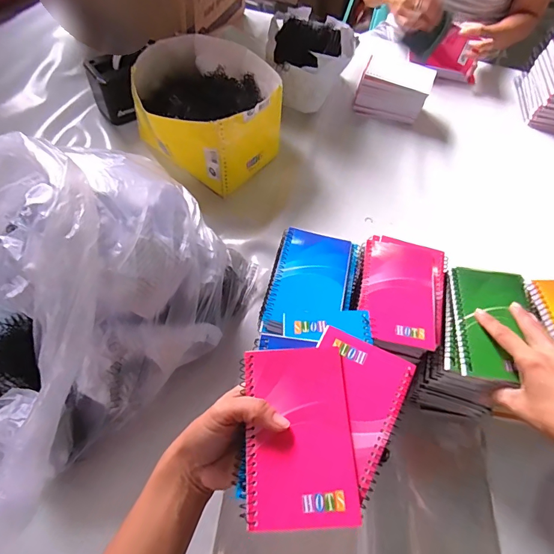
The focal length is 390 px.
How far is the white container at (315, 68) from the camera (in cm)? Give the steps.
Opposite edges: (308, 7), (308, 113)
Real span ≈ 22.4 cm
Span in pixels = 113 - 7 = 106 px
Distance = focal length · real span / span in pixels = 390 · 22.4 / 106 = 82.4 cm
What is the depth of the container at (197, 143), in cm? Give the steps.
Opposite edges: (217, 37), (217, 194)
Real span ≈ 27.5 cm
Span in pixels = 194 - 37 = 157 px
Distance = focal length · real span / span in pixels = 390 · 27.5 / 157 = 68.3 cm
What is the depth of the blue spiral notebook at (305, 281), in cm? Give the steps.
Opposite edges: (306, 230), (281, 335)
Real span ≈ 12.6 cm
Span in pixels = √((306 - 281)² + (335 - 230)²) = 108 px
Distance = focal length · real span / span in pixels = 390 · 12.6 / 108 = 45.5 cm
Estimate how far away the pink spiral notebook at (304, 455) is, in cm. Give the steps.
Opposite edges: (294, 348), (305, 530)
Real span ≈ 14.4 cm
Span in pixels = √((305 - 294)² + (530 - 348)²) = 182 px
Distance = focal length · real span / span in pixels = 390 · 14.4 / 182 = 30.9 cm
